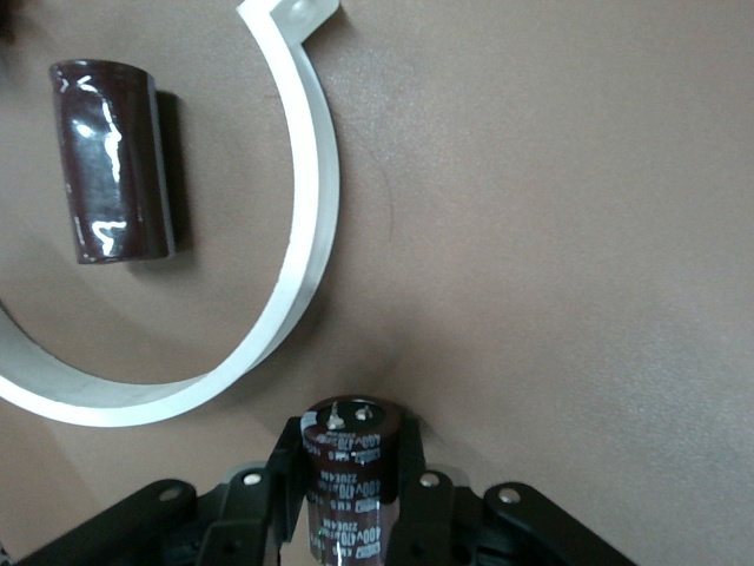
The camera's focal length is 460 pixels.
Q: Tell me which way the brown capacitor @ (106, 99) should move sideways to be centred in the frame.
A: Right.
Q: In the wrist camera's frame, what's the left/right, up/down and forward/back translation from the white curved bracket @ (38, 382) to the brown capacitor @ (106, 99)? Measure in cm. Round it.
A: 4 cm right, 9 cm up, 2 cm back.
